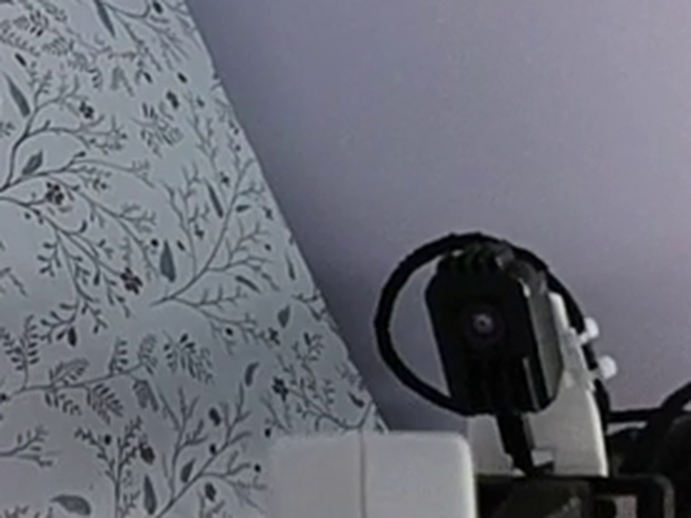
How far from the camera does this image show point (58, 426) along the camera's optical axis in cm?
42.5

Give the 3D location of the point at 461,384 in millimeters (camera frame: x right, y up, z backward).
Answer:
(38, -41, -275)

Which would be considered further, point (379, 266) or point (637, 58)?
point (379, 266)

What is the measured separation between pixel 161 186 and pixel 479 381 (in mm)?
398

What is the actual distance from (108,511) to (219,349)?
0.594 ft

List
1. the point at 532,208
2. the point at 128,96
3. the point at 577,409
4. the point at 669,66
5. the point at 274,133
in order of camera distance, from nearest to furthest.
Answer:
1. the point at 577,409
2. the point at 128,96
3. the point at 669,66
4. the point at 532,208
5. the point at 274,133

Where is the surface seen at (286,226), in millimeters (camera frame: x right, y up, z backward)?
(-58, 32, -836)

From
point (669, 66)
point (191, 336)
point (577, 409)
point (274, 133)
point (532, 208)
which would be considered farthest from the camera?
point (274, 133)

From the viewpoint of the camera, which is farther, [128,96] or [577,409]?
[128,96]

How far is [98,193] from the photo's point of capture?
21.37 inches

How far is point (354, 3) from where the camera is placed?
2.596 feet

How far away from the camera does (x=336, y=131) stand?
0.813 m

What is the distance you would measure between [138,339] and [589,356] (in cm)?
32.0

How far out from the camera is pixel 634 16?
71.7 centimetres

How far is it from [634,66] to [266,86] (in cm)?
35.4

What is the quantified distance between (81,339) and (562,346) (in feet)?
0.971

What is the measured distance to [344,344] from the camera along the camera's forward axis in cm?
78.2

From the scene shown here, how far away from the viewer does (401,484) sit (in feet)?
0.251

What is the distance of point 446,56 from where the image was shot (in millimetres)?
773

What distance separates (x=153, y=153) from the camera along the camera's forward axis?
624 millimetres

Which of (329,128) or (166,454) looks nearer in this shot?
(166,454)

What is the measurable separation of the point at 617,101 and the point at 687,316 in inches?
8.19

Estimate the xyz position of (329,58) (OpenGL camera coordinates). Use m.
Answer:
(-0.016, 0.192, -0.806)
